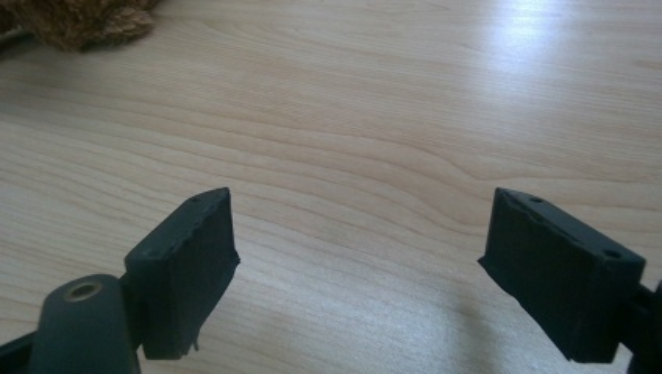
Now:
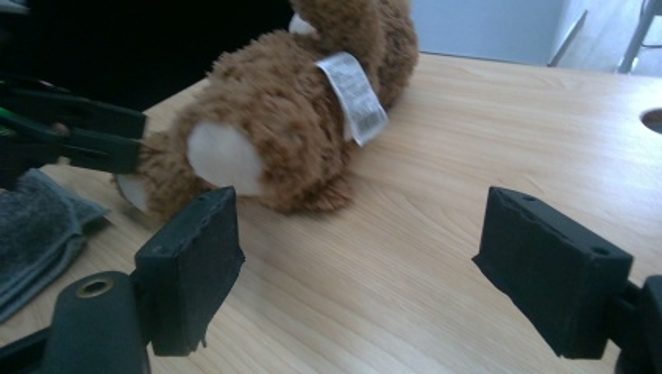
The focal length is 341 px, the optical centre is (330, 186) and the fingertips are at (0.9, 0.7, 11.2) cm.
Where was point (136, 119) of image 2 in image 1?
out of view
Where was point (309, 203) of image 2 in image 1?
[98, 32]
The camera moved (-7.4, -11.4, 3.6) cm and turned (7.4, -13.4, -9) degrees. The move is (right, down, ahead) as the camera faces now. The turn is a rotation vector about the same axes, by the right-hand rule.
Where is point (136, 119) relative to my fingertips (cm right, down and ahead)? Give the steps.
Same point in image 1: out of view, so can't triangulate
Depth by eye ≈ 26.7 cm
Right of the camera = (x - centre x) × depth / focal length = (136 - 330) × 26.7 / 341 = -15.2 cm
Down from the camera = (y - centre y) × depth / focal length = (119 - 186) × 26.7 / 341 = -5.2 cm
From the fingertips = (right, down, depth) - fingertips = (-15.2, -5.2, 26.7) - (0.9, 0.7, 11.2) = (-16.1, -5.9, 15.5) cm
Would the fingertips close on that exact spot? no
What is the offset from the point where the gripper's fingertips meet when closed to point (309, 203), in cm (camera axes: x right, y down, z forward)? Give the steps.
Same point in image 1: (98, 32)
Lens distortion: small
With the camera's turn undone = (98, 32) rotated by (-7.4, 13.4, 9) degrees = (227, 72)
Disparity in y = 72 - 203 = -131 px
Pixels from centre = 72 - 186 = -114 px
Depth = (focal length × move down - pixels from centre × move ahead) / disparity = (341 × (-11.4) - (-114) × 3.6) / (-131) = (-3887.4 - (-410.4)) / (-131) = -3477 / (-131) = 26.5 cm
Right of the camera = (x - centre x) × depth / focal length = (309 - 330) × 26.5 / 341 = -1.6 cm
Down from the camera = (y - centre y) × depth / focal length = (203 - 186) × 26.5 / 341 = 1.3 cm
From the fingertips = (right, down, depth) - fingertips = (-1.6, 1.3, 26.5) - (0.9, 0.7, 11.2) = (-2.5, 0.6, 15.3) cm
Would the fingertips close on that exact spot? no
